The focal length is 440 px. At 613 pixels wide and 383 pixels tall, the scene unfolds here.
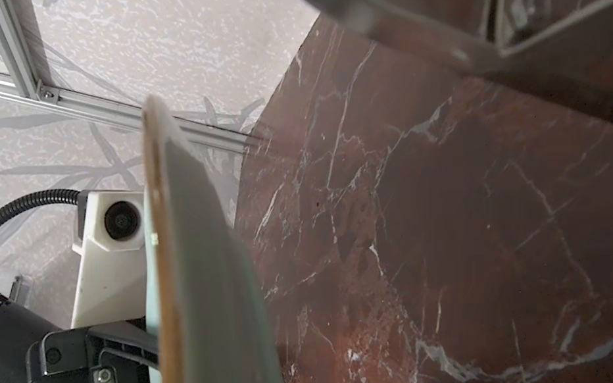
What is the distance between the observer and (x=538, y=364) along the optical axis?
0.166 meters

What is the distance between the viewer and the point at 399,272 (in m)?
0.263

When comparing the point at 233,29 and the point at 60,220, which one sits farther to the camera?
the point at 60,220

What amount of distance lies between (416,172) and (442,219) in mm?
40

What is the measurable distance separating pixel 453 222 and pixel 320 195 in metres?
0.190

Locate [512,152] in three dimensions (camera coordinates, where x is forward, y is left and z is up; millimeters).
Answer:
(203, -86, 14)

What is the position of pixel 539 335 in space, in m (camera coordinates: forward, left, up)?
(0.169, -0.084, -0.050)

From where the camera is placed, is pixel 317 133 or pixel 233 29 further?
pixel 233 29

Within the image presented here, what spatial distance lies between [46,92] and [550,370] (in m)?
0.844

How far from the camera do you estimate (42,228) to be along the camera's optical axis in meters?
0.739

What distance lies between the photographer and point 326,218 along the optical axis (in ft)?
1.261

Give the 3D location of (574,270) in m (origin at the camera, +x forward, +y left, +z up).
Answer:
(0.163, -0.091, -0.026)

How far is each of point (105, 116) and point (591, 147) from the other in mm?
809

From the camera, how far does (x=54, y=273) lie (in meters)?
0.725

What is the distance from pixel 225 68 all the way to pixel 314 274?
0.421m

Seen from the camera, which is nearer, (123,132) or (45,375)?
(45,375)

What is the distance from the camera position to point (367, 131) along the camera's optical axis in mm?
343

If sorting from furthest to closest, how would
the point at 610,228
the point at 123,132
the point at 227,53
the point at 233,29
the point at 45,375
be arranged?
the point at 123,132
the point at 227,53
the point at 233,29
the point at 45,375
the point at 610,228

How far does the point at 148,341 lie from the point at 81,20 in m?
0.566

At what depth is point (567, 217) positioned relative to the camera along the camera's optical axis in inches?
6.74

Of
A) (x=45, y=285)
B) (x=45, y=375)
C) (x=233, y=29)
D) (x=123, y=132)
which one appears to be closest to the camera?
(x=45, y=375)

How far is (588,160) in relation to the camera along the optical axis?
0.169 meters

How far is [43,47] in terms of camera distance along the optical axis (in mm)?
679
